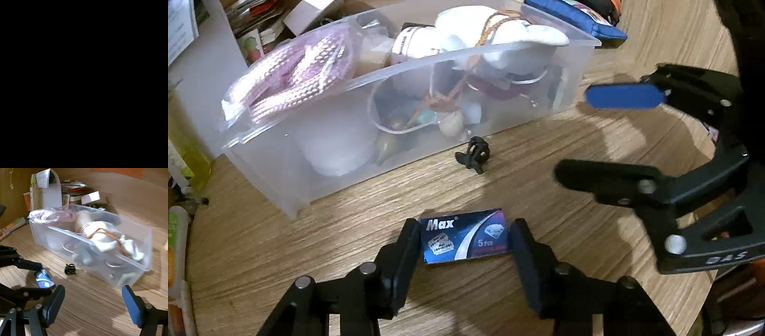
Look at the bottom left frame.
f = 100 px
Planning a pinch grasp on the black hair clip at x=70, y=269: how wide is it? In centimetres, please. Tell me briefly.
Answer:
The span of the black hair clip at x=70, y=269 from edge to edge is 2.3 centimetres.
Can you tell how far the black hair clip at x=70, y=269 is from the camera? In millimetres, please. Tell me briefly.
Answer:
The black hair clip at x=70, y=269 lies at roughly 176 millimetres from the camera.
